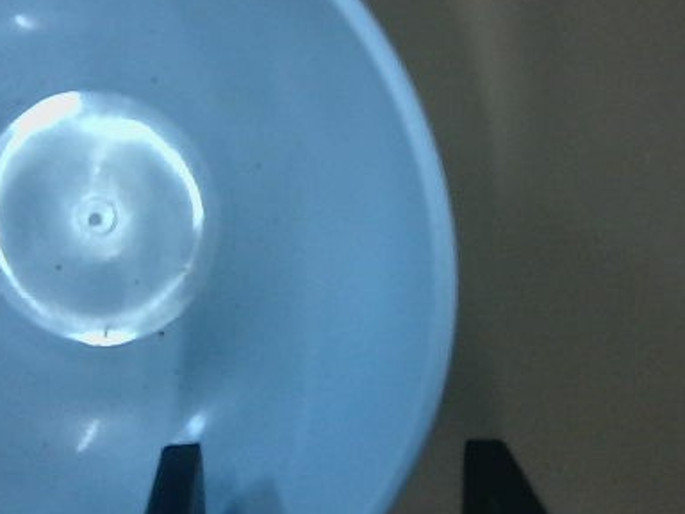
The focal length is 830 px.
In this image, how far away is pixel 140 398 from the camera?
0.584ft

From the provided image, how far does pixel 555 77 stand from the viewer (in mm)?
170

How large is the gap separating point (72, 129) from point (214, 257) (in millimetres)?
40

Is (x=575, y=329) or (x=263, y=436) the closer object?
(x=263, y=436)

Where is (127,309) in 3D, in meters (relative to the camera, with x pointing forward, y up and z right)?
(0.175, -0.011, -0.046)

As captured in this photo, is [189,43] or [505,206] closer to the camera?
[189,43]

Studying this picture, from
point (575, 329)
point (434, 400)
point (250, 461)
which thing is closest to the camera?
point (434, 400)

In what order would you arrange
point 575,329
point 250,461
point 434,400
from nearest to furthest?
point 434,400 < point 250,461 < point 575,329

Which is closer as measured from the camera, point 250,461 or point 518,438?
point 250,461

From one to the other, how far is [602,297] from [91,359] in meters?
0.11

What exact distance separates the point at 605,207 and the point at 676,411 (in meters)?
0.05

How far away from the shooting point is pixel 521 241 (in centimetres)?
17.8

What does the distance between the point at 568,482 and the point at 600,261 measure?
0.05 metres

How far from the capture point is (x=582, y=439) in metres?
0.19

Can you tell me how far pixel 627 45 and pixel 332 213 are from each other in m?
0.07

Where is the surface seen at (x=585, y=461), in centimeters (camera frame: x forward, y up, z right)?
(19.1, -4.4, 5.3)

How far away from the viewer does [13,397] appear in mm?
175

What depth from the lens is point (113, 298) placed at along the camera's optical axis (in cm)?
17.4

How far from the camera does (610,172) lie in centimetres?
17.5

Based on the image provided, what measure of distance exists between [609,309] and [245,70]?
93 millimetres

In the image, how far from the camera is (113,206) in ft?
0.56

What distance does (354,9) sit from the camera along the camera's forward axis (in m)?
0.12

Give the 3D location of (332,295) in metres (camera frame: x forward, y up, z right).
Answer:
(0.150, -0.007, -0.002)
